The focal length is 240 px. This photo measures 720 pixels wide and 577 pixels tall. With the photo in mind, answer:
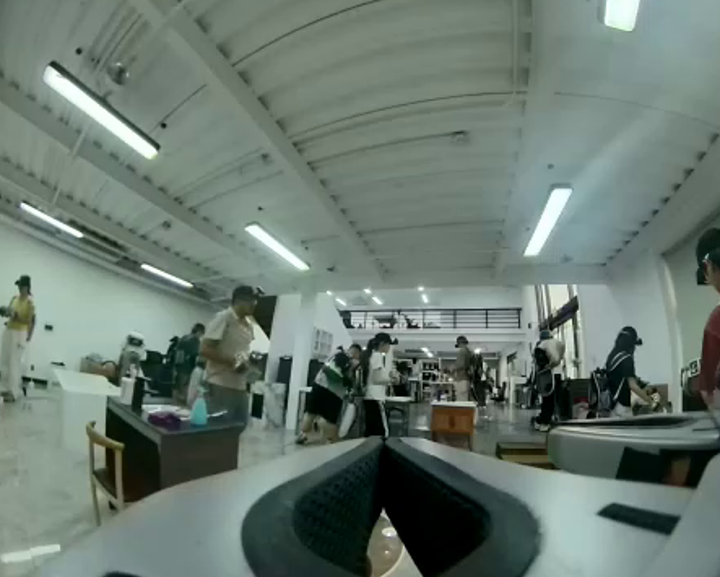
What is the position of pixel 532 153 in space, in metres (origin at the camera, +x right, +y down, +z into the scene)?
(1.406, -1.180, 1.673)

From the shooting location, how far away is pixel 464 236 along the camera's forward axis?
9.871 feet

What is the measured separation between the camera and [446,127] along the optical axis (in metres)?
1.669

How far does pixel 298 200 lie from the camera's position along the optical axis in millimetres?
2712

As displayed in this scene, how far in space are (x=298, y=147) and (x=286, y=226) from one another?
4.386 ft

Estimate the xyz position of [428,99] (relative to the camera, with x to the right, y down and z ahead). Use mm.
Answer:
(446, -1338, 1485)

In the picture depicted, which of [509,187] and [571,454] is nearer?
[571,454]

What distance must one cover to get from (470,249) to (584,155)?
6.230 ft

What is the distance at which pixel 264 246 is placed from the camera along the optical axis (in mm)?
3762

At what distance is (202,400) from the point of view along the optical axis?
103.7 centimetres

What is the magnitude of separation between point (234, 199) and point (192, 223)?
818mm

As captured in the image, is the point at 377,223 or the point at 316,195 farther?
the point at 377,223

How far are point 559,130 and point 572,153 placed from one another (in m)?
0.294

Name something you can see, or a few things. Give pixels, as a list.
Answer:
- hall (231, 351)

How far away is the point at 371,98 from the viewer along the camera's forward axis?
5.056 feet

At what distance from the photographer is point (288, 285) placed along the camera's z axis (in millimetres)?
4807

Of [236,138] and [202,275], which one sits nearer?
[236,138]

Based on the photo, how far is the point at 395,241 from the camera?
3.333 m
